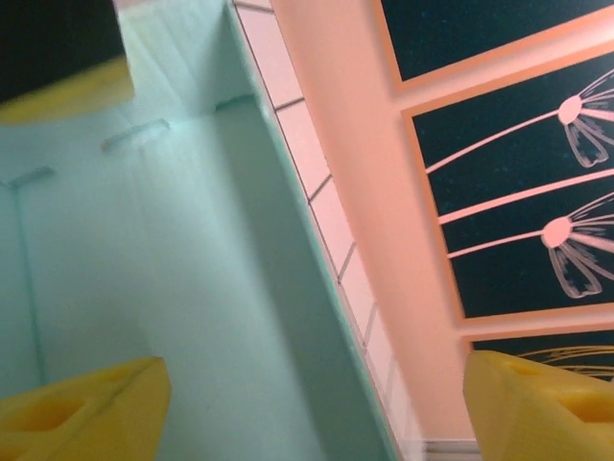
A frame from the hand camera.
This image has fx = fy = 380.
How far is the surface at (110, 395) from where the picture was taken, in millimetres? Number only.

71

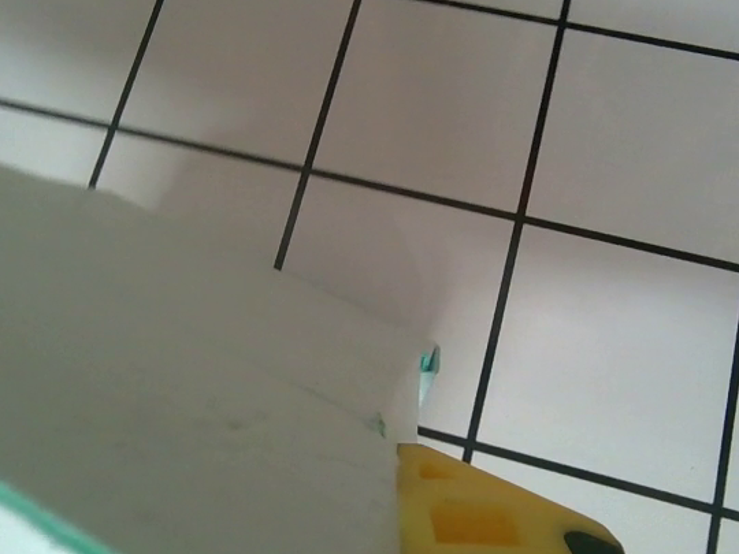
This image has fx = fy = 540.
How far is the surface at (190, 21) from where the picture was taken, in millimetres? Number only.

273

